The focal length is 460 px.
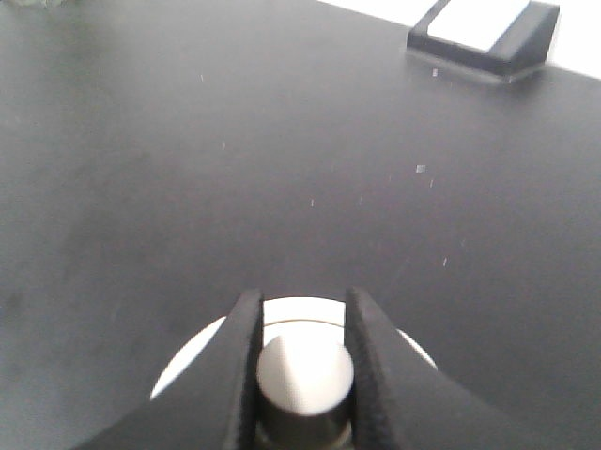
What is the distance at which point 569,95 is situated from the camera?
498 millimetres

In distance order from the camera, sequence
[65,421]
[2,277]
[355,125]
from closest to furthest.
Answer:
1. [65,421]
2. [2,277]
3. [355,125]

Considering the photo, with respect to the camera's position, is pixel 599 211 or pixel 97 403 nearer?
pixel 97 403

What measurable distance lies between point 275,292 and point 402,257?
0.285 ft

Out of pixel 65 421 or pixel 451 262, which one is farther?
pixel 451 262

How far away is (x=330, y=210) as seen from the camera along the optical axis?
0.342 metres

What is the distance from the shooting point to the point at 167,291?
0.917 feet

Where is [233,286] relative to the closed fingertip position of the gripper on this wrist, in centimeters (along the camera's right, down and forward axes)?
(-4.1, 1.6, 16.1)

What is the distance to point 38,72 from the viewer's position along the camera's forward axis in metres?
0.562

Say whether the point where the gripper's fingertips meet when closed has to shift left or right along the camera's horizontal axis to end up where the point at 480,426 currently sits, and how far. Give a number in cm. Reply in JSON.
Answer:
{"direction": "right", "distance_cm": 2.4}

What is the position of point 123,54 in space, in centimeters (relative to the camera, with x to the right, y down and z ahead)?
(-23.1, -20.5, 61.1)

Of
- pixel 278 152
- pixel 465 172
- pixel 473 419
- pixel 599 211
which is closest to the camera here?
pixel 473 419

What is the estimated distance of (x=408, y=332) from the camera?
0.835ft

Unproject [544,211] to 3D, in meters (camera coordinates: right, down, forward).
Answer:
(0.177, 0.000, 0.340)

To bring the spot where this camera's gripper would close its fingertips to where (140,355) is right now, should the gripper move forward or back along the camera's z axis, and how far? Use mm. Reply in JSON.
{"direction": "forward", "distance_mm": 124}

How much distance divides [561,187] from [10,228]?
0.408m

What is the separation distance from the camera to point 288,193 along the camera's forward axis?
0.359 m

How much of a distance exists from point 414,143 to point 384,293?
0.188 meters

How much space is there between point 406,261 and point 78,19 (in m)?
0.701

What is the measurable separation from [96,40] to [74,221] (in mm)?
428

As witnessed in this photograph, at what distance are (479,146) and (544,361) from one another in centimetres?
22.2

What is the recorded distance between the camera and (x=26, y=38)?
26.26 inches

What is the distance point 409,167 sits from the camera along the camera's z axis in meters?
0.388

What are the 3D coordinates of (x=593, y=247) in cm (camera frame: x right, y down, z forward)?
(19.4, 2.4, 30.9)

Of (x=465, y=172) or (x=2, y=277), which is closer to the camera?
(x=2, y=277)

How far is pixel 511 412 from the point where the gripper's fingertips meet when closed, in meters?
0.153

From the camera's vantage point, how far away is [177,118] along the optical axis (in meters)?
0.464
